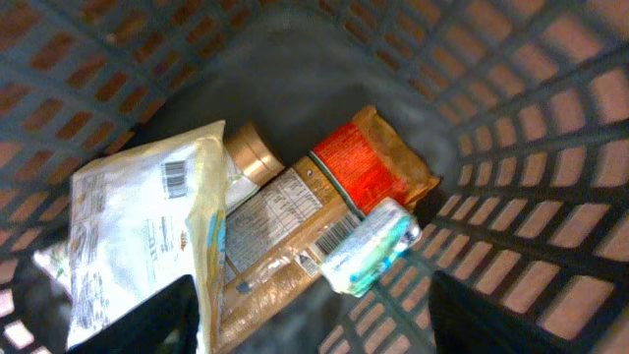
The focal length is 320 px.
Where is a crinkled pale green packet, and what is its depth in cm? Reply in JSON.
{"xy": [364, 257], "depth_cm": 22.4}
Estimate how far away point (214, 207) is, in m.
0.22
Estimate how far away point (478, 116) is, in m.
0.23
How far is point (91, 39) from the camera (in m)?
0.18
